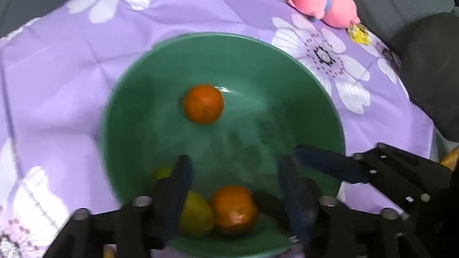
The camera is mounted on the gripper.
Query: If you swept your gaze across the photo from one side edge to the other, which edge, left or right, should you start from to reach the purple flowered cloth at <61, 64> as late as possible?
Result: Right
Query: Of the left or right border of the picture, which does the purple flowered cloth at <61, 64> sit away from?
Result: Right
